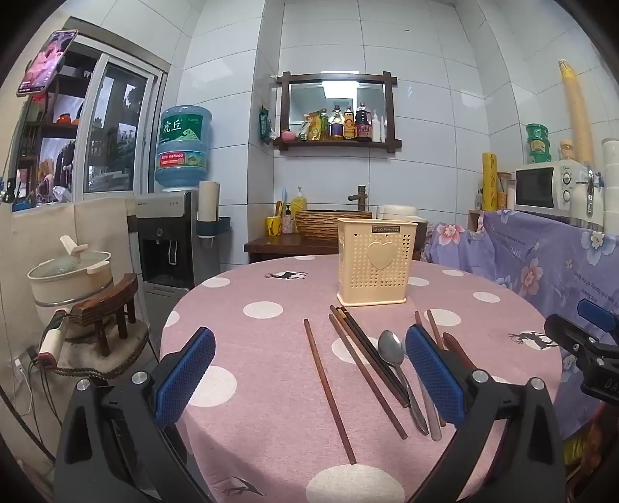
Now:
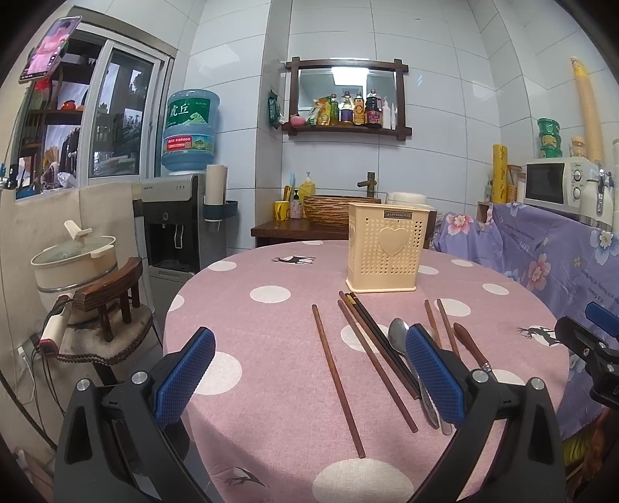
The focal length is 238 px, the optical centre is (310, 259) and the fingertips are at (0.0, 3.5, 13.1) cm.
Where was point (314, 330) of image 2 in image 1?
[306, 343]
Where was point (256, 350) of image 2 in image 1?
[250, 363]
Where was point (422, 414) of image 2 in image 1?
[411, 422]
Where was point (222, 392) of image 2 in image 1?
[217, 404]
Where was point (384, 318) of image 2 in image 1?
[374, 330]
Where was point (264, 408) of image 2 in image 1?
[258, 417]
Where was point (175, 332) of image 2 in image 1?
[171, 345]
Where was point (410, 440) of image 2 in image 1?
[400, 446]
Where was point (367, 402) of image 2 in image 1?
[357, 411]
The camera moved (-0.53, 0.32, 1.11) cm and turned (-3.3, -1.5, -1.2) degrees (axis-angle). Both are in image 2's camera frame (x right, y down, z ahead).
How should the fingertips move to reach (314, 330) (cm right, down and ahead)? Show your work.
In image 1: (306, 343)
Lens distortion: small
With the camera's turn undone = (306, 343) rotated by (3.3, 1.5, 1.2) degrees = (311, 328)
Disparity in x = 311 - 314 = -3 px, too small to triangulate
Depth ≈ 30.1 cm
Right of the camera ≈ 0.6 cm
Down from the camera ≈ 9.2 cm
From the fingertips = (right, down, depth) - fingertips = (0.6, 9.2, 30.1) - (0.0, 3.5, 13.1) = (0.6, 5.7, 17.0) cm
If I closed now, would that point be between the fingertips? no
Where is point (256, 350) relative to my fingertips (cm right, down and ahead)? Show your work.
In image 1: (250, 363)
Lens distortion: small
With the camera's turn undone = (250, 363) rotated by (3.3, 1.5, 1.2) degrees = (256, 345)
Disparity in y = 345 - 350 = -5 px, too small to triangulate
Depth ≈ 25.5 cm
Right of the camera ≈ -6.2 cm
Down from the camera ≈ 10.4 cm
From the fingertips = (right, down, depth) - fingertips = (-6.2, 10.4, 25.5) - (0.0, 3.5, 13.1) = (-6.2, 6.9, 12.4) cm
If I closed now, would that point be between the fingertips? no
